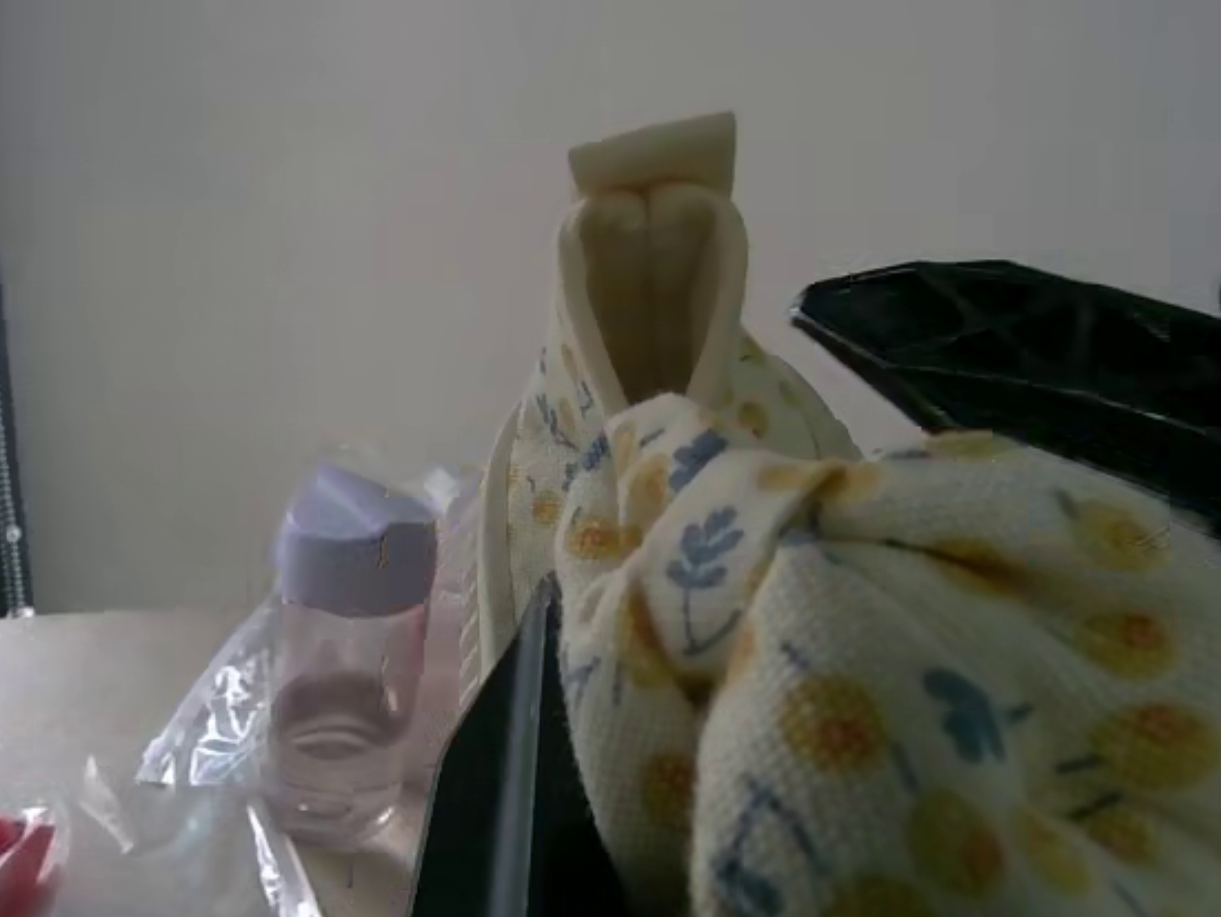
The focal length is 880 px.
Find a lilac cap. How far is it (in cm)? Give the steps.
Position in the image: (358, 549)
Edges: (283, 525), (434, 569)
Size in the image = sqrt((434 - 283)^2 + (569 - 525)^2) = 157 px
Physical size: about 5.3 cm
Depth = focal length * physical size / size in the image = 880 * 5.3 / 157 = 29.7 cm
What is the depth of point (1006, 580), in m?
0.067
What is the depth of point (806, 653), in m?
0.064
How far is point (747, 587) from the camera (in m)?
0.064
